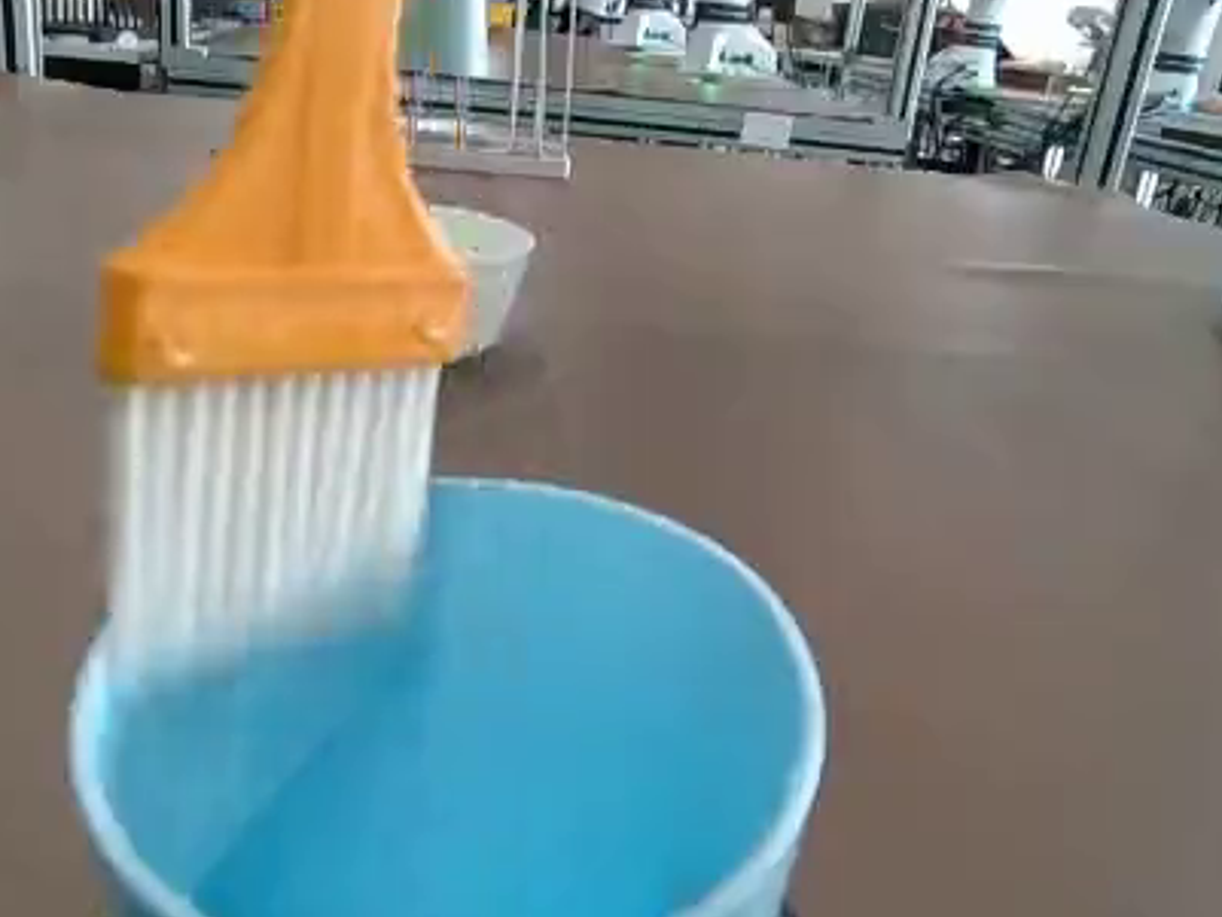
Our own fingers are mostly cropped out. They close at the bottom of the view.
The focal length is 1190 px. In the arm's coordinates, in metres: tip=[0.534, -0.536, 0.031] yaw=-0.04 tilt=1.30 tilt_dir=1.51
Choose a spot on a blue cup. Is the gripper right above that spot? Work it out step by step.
Blue cup: pixel (449, 863)
Where the gripper would land: (469, 890)
Error right in the image ≈ -0.003 m
Error up in the image ≈ 0.003 m
Image right, in the arm's axes = (cos(yaw), sin(yaw)) = (cos(-0.04), sin(-0.04)) = (0.999, -0.040)
Image up, in the arm's axes = (-sin(yaw), cos(yaw)) = (0.040, 0.999)
Move = error right · image right + error up · image up = -0.003 · (0.999, -0.040) + 0.003 · (0.040, 0.999) = (-0.003, 0.003) m
Target = tip + move = (0.534, -0.536) + (-0.003, 0.003) = (0.531, -0.533) m
Length of the move = √((-0.003)² + 0.003²) = 0.004 m
Lined up (within 0.02 m)? 0.004 < 0.02, so yes
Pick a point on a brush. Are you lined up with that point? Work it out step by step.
Brush: pixel (287, 315)
Where the gripper would land: (469, 890)
Error right in the image ≈ -0.020 m
Error up in the image ≈ -0.016 m (measured in the arm's xy plane; from this camera angle, the point appears above the landing spot)
Image right, in the arm's axes = (cos(yaw), sin(yaw)) = (cos(-0.04), sin(-0.04)) = (0.999, -0.040)
Image up, in the arm's axes = (-sin(yaw), cos(yaw)) = (0.040, 0.999)
Move = error right · image right + error up · image up = -0.020 · (0.999, -0.040) + (-0.016) · (0.040, 0.999) = (-0.021, -0.015) m
Target = tip + move = (0.534, -0.536) + (-0.021, -0.015) = (0.513, -0.551) m
Length of the move = √((-0.021)² + (-0.015)²) = 0.026 m
Lined up (within 0.02 m)? 0.026 ≥ 0.02, so no
